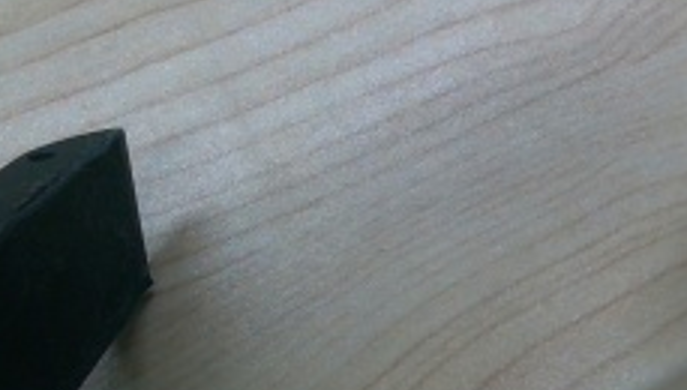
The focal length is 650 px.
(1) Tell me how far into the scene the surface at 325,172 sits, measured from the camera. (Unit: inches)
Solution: About 4.2 in from the camera.
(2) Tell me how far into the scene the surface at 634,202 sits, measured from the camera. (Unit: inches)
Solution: About 3.9 in from the camera.
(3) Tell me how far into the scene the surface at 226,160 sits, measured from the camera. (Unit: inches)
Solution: About 4.2 in from the camera.
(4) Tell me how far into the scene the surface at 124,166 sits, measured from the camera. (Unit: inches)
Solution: About 3.3 in from the camera.
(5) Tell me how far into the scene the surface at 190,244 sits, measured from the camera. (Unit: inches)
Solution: About 4.1 in from the camera.
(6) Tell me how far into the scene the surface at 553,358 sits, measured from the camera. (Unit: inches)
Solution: About 3.7 in from the camera.
